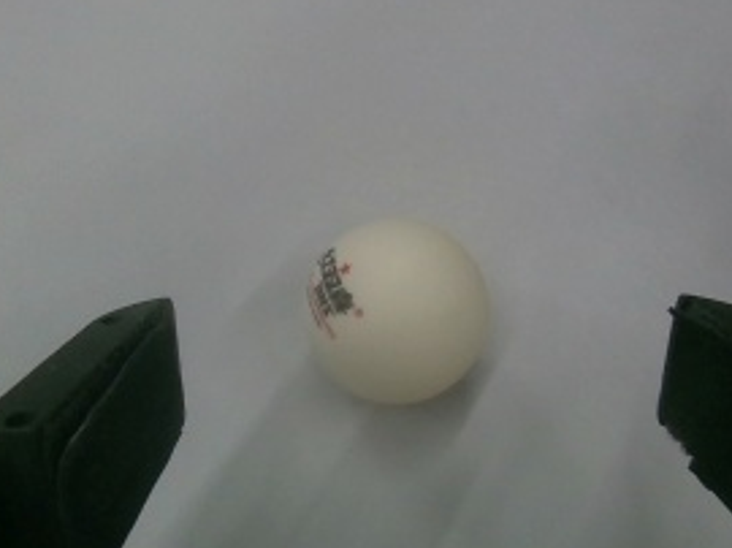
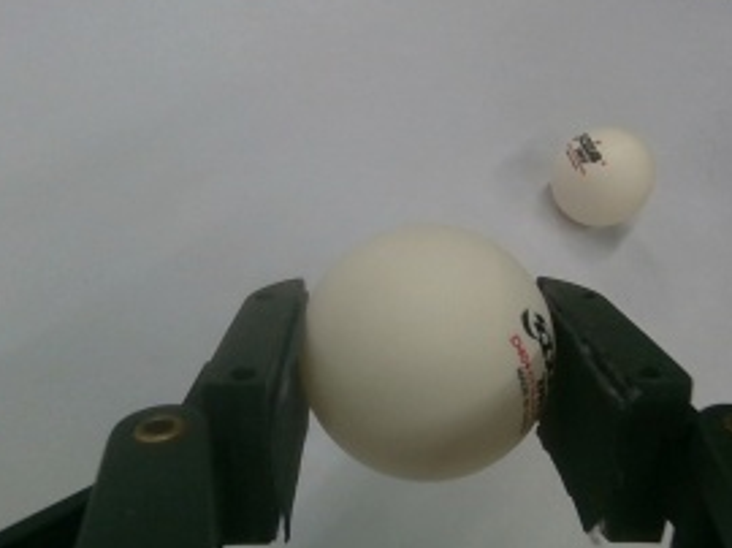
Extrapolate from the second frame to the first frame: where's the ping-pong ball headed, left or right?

Left

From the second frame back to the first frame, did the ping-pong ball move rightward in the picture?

No

